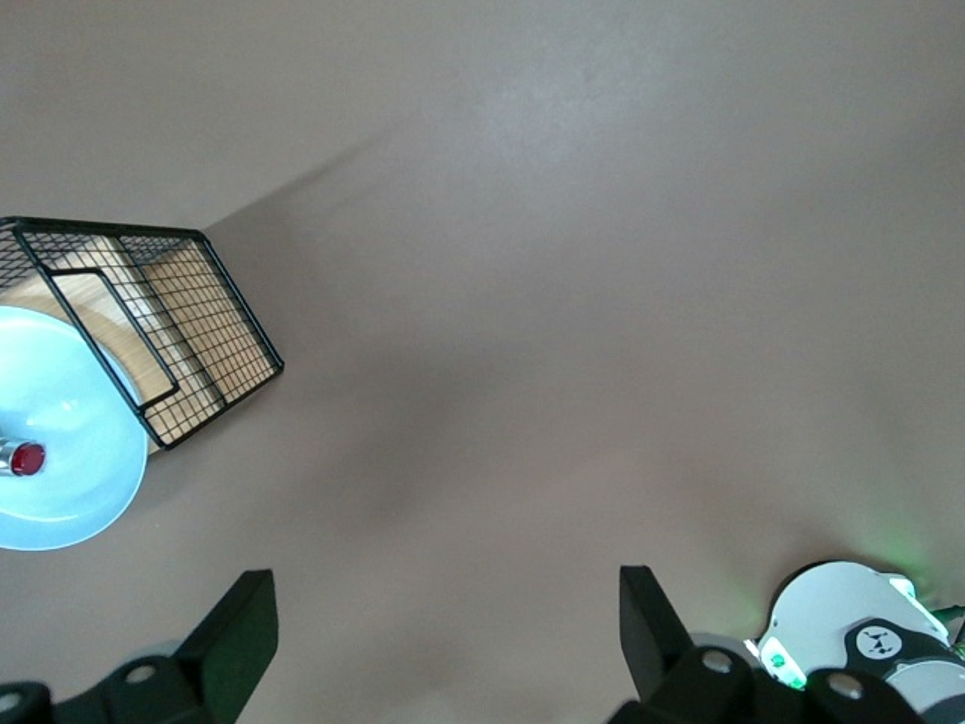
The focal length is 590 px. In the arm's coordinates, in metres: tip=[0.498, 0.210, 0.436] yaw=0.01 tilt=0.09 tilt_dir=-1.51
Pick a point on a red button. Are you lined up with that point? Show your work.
Red button: at (27, 456)
Going straight down, the gripper lands at: (469, 333)
Error right in the picture ≈ -0.327 m
Error up in the picture ≈ -0.059 m
Picture right, in the arm's axes = (cos(yaw), sin(yaw)) = (cos(0.01), sin(0.01)) = (1.000, 0.010)
Picture up, in the arm's axes = (-sin(yaw), cos(yaw)) = (-0.010, 1.000)
Move = error right × picture right + error up × picture up = -0.327 × (1.000, 0.010) + (-0.059) × (-0.010, 1.000) = (-0.326, -0.062) m
New position = tip + move = (0.498, 0.210) + (-0.326, -0.062) = (0.172, 0.148) m
Length of the move = √((-0.326)² + (-0.062)²) = 0.332 m
Lined up (within 0.02 m)? 0.332 ≥ 0.02, so no
